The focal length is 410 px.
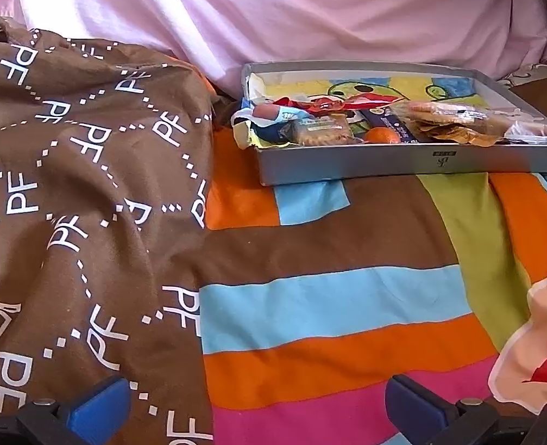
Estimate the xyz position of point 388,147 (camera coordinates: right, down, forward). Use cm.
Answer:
(9.7, -6.6, 33.4)

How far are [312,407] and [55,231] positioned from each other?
0.602ft

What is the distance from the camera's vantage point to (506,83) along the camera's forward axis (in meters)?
0.52

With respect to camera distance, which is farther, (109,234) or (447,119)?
(447,119)

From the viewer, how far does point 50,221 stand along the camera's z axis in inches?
9.80

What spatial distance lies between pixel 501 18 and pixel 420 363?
61.7 cm

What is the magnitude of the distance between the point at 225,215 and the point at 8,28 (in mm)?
312

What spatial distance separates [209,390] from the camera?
213mm

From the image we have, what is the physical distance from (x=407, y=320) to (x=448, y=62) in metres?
0.46

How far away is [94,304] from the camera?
0.21 m

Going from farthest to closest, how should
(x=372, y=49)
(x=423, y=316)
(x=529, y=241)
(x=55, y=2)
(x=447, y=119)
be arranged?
(x=372, y=49)
(x=55, y=2)
(x=447, y=119)
(x=529, y=241)
(x=423, y=316)

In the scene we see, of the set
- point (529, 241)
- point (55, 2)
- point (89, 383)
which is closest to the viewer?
point (89, 383)

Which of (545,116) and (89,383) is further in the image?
(545,116)

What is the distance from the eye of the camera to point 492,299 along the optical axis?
10.87 inches

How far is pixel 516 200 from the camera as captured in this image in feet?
1.08

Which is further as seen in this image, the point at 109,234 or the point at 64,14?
the point at 64,14

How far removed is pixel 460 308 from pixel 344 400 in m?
0.12

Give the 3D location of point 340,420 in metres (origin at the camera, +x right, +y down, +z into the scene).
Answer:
(0.037, 0.105, 0.197)

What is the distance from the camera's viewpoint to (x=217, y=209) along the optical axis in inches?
13.60

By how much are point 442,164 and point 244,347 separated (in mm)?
245

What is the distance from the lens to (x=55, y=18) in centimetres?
42.9

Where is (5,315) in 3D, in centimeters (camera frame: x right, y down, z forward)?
(-15.6, 4.9, 19.4)

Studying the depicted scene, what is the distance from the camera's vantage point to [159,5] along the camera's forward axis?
442 mm
